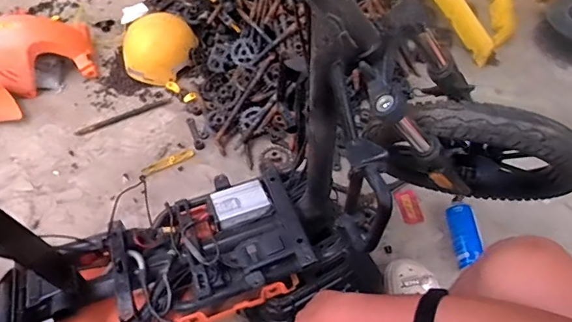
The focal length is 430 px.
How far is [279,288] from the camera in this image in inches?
30.09

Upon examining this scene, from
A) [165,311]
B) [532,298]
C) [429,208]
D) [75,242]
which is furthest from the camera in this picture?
[429,208]

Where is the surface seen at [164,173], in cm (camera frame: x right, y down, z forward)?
(-34.3, 3.4, 122.8)

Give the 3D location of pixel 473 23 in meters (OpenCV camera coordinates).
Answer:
(0.646, -0.475, 1.498)

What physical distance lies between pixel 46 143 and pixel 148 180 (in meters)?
0.38

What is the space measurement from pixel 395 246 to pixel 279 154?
0.41 m

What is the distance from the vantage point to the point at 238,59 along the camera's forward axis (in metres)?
1.37

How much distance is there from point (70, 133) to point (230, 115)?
0.50 meters

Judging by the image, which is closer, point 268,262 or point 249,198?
point 268,262

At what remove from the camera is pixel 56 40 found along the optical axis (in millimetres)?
1390

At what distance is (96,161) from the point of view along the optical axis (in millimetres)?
1278

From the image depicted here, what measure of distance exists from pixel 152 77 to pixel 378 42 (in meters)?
1.05

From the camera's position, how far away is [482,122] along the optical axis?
0.66 meters

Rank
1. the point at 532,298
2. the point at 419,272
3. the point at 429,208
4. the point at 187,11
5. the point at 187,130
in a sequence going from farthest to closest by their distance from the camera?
the point at 187,11 > the point at 187,130 > the point at 429,208 > the point at 419,272 > the point at 532,298

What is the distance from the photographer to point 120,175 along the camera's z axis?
124.9cm

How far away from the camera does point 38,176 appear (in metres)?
1.25

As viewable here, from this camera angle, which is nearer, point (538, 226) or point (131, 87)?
point (538, 226)

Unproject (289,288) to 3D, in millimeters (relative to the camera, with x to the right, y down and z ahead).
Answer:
(6, 228, 778)

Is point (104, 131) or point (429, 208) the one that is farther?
point (104, 131)

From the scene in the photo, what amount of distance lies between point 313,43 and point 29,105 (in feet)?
4.07

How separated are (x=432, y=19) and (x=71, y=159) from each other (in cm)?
132.6

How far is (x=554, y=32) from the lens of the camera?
1.60 m

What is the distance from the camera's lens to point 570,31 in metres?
1.60
